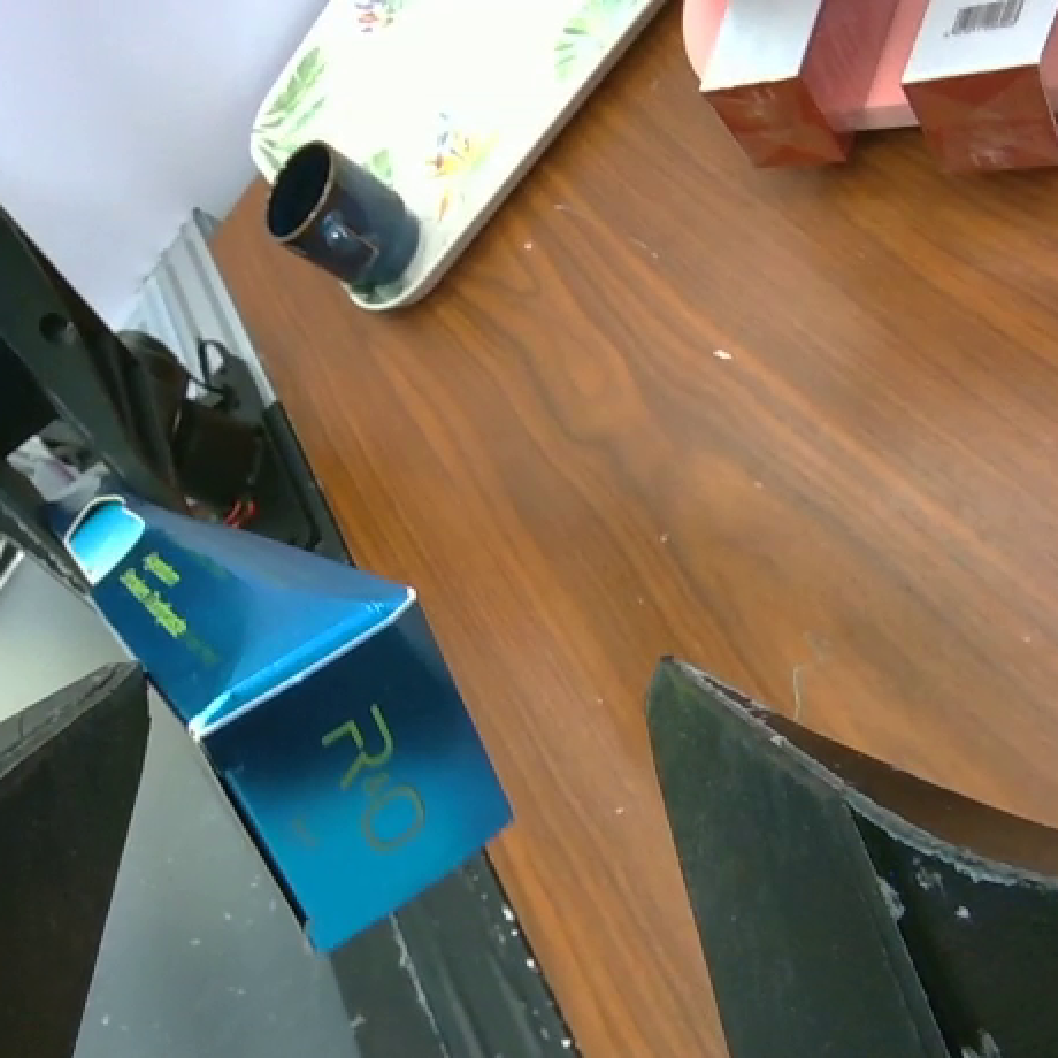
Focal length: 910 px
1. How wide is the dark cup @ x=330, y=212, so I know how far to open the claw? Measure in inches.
2.4 inches
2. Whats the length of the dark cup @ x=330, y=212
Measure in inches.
3.8 inches
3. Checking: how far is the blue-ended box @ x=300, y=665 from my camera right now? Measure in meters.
0.127 meters
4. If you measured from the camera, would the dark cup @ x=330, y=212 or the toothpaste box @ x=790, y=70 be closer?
the toothpaste box
